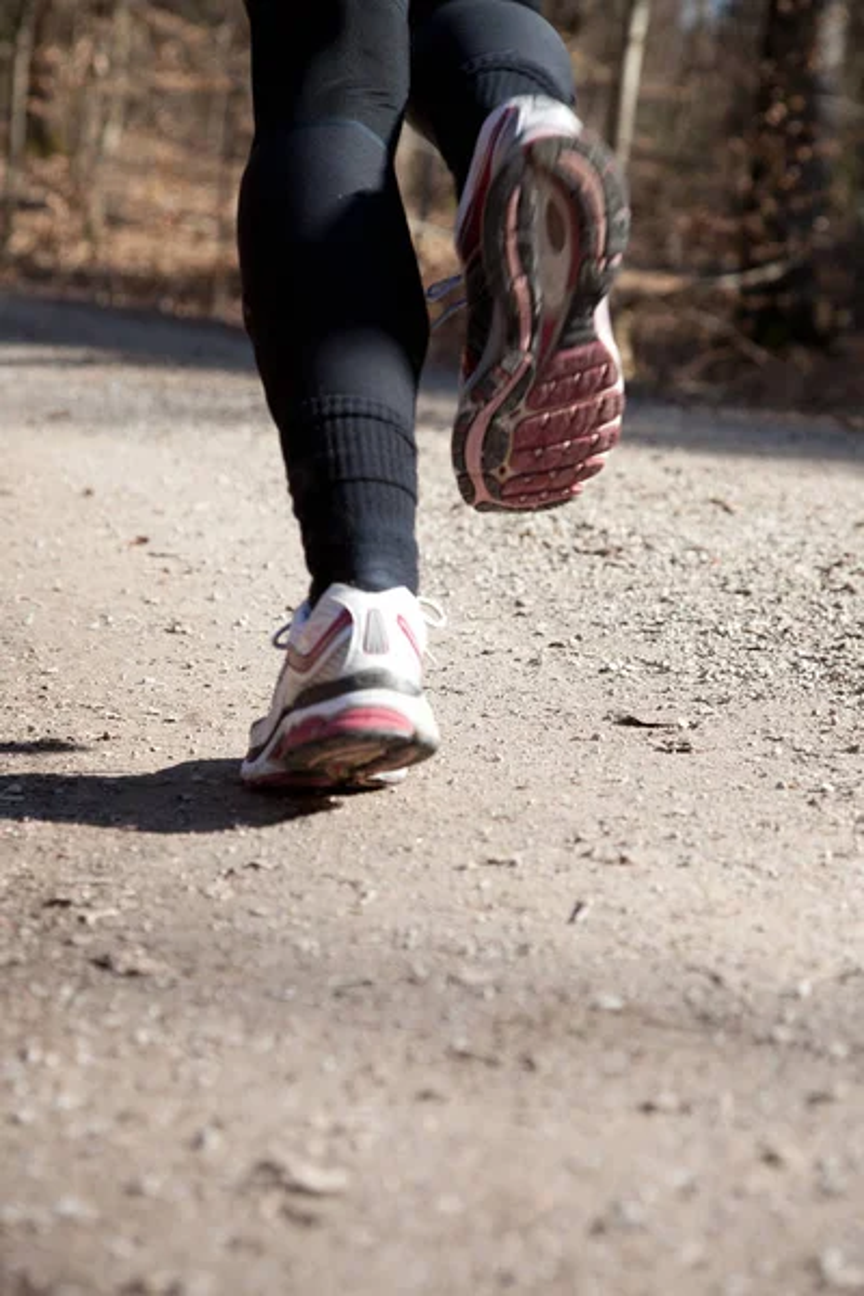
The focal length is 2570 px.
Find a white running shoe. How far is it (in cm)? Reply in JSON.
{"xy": [536, 307], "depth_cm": 160.8}
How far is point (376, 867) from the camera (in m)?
1.56
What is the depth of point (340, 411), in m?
1.59
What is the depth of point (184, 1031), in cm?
136.5
